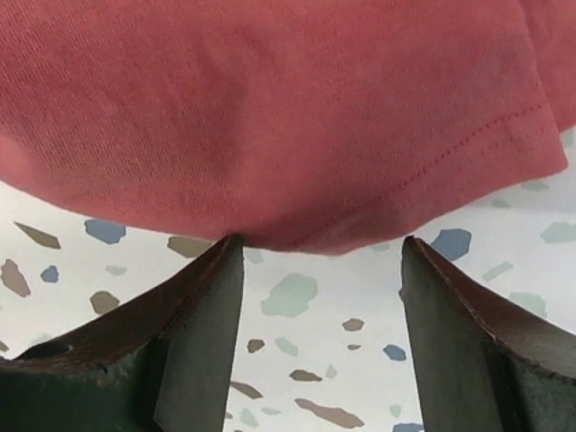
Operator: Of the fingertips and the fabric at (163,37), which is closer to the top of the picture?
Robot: the fabric at (163,37)
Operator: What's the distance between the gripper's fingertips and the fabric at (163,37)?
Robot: about 6.8 centimeters
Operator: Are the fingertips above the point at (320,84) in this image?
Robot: no
